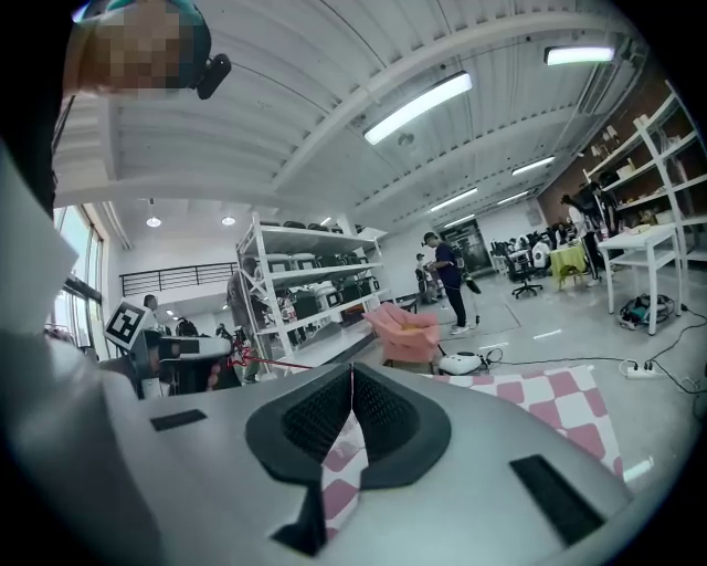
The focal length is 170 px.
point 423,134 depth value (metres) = 1.79
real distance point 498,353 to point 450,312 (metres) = 2.12
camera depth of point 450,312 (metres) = 3.41
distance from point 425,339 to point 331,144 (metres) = 2.46
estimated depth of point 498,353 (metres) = 1.38
